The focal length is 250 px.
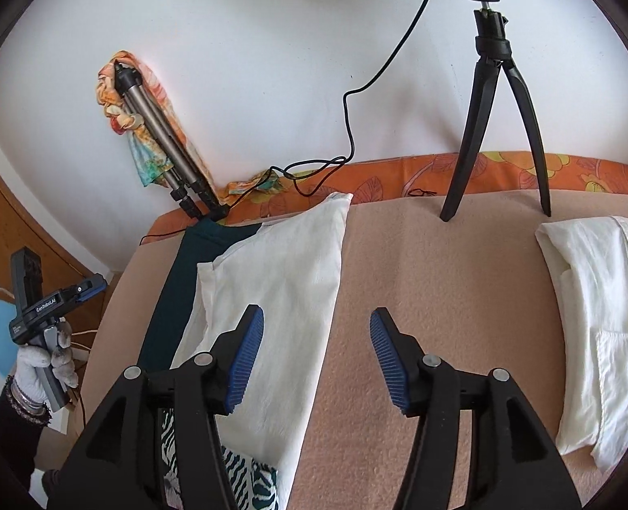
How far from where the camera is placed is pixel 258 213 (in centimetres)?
34.5

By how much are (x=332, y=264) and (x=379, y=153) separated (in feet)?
0.61

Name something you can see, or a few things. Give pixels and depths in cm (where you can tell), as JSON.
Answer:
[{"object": "black cable", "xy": [325, 163]}, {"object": "white cloth", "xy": [284, 293], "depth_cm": 23.1}, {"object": "folded white shirt", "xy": [596, 317]}]

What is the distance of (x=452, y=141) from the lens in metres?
0.26

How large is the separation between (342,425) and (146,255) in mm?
500

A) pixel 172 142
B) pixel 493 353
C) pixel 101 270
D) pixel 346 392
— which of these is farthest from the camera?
pixel 101 270

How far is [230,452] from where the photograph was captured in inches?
5.83

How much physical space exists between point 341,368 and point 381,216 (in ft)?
0.51

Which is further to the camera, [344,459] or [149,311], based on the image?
[149,311]

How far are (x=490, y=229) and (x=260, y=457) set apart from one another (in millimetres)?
277

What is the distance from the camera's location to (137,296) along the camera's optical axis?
0.36 meters

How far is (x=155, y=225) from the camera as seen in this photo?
1.738 feet

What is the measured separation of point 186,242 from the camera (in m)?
0.36

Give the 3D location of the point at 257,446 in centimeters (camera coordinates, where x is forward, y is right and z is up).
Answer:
(14.7, -4.4, -15.1)

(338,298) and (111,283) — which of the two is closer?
(338,298)

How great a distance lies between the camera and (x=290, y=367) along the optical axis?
18.3 cm

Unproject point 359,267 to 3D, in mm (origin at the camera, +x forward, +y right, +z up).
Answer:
(226, 42, -12)

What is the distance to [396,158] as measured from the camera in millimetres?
307
